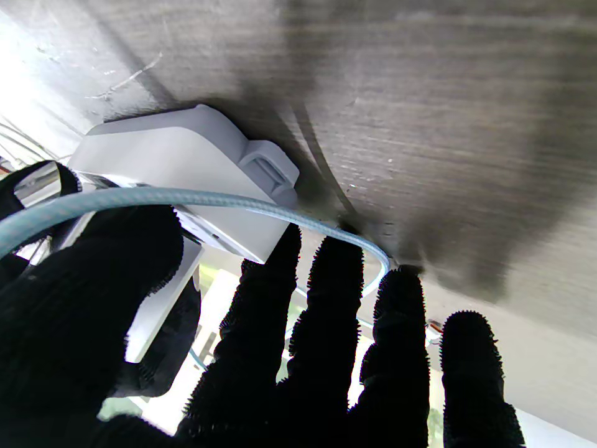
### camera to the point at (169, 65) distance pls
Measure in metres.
0.088 metres

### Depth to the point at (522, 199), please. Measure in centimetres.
6.8 centimetres

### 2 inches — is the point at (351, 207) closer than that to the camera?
No

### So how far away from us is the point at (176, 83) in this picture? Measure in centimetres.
9.4 centimetres

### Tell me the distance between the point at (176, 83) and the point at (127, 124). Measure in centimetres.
3.1 centimetres

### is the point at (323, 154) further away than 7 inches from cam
No

